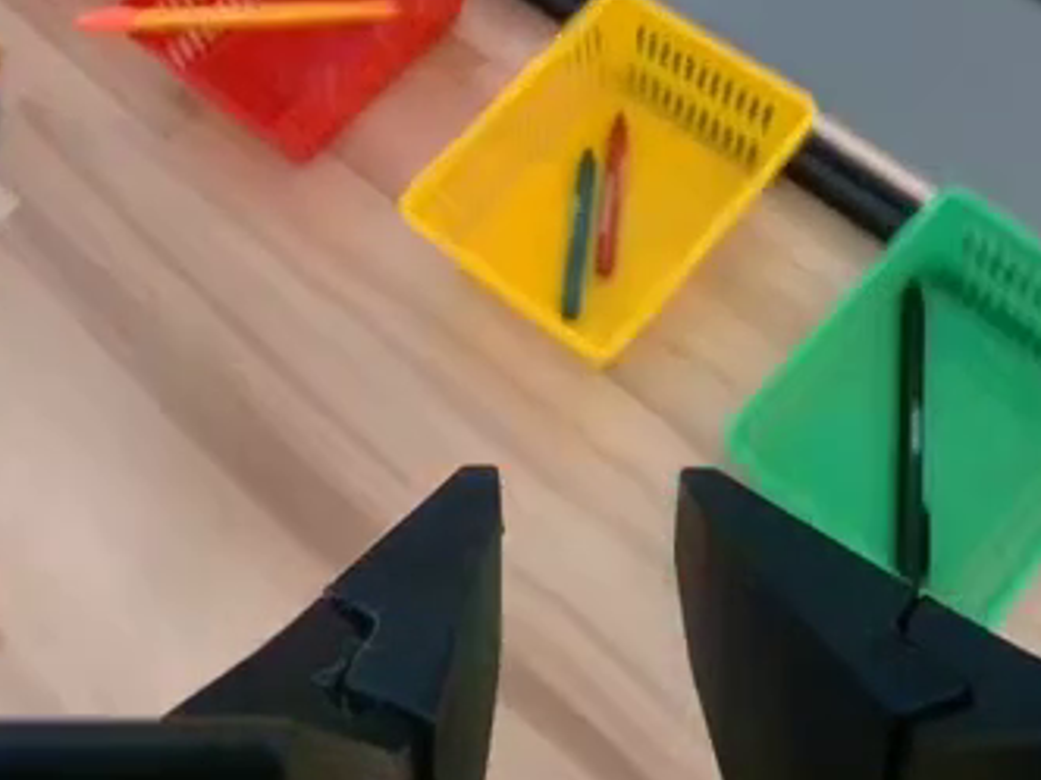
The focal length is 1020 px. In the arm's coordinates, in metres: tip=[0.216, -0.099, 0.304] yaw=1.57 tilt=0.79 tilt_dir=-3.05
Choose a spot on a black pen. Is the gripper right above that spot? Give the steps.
Black pen: at (910, 415)
Spot straight below the gripper: (605, 714)
Error right in the picture ≈ 0.134 m
Error up in the picture ≈ 0.118 m
Picture right, in the arm's axes = (cos(yaw), sin(yaw)) = (cos(1.57), sin(1.57)) = (0.001, 1.000)
Picture up, in the arm's axes = (-sin(yaw), cos(yaw)) = (-1.000, 0.001)
Move = error right · picture right + error up · picture up = 0.134 · (0.001, 1.000) + 0.118 · (-1.000, 0.001) = (-0.118, 0.134) m
Target = tip + move = (0.216, -0.099) + (-0.118, 0.134) = (0.098, 0.035) m
Distance to move = √((-0.118)² + 0.134²) = 0.179 m
Lined up (within 0.02 m)? 0.179 ≥ 0.02, so no
